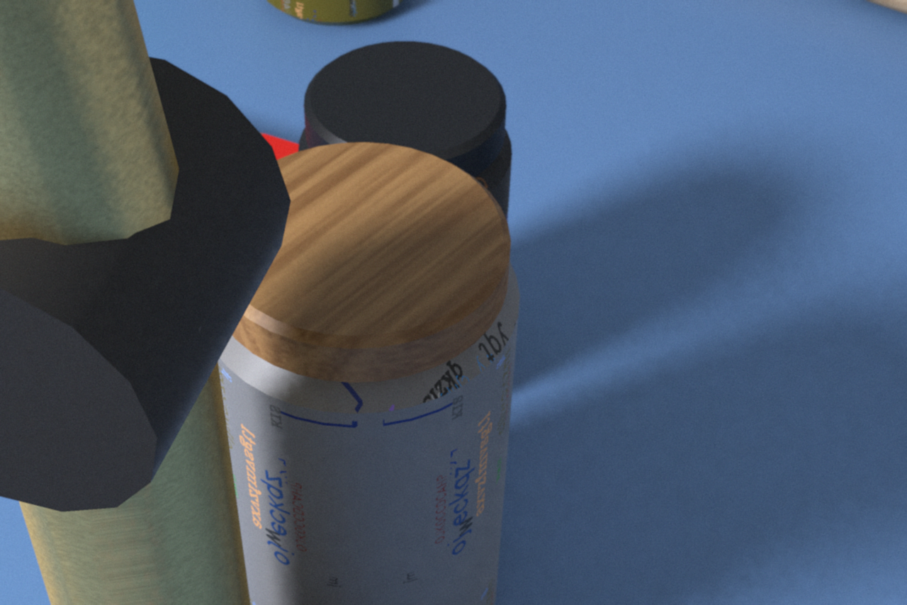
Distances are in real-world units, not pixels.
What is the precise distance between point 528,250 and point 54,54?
36.3 cm

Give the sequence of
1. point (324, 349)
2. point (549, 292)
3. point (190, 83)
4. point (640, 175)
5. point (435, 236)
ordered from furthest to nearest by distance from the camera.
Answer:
point (640, 175) > point (549, 292) > point (435, 236) > point (324, 349) > point (190, 83)

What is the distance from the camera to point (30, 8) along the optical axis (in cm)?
19.2

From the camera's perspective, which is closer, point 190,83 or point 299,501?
point 190,83

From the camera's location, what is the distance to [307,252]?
32.8cm

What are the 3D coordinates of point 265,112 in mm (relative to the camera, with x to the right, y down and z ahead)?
(-81, -82, 609)

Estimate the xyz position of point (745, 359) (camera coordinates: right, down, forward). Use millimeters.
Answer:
(105, 21, 512)

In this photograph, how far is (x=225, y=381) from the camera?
33.5 centimetres

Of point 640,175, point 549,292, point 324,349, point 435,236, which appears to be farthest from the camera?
point 640,175

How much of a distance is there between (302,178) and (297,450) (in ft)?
0.22

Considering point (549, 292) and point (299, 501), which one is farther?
point (549, 292)

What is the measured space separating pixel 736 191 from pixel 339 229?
285 mm

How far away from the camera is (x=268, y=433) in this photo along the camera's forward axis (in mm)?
333

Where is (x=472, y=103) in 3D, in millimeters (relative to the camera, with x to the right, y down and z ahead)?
(6, -59, 423)

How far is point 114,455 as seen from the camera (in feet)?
0.75

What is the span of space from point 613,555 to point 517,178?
18.7 cm

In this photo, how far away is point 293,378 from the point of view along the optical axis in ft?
1.05

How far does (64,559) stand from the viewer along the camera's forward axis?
273mm

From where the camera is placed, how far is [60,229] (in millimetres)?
214

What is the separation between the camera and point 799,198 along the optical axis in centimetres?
57.7

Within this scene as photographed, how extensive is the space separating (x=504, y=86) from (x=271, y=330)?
33.6 cm

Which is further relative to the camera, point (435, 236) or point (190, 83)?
point (435, 236)

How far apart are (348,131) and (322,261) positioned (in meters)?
0.10
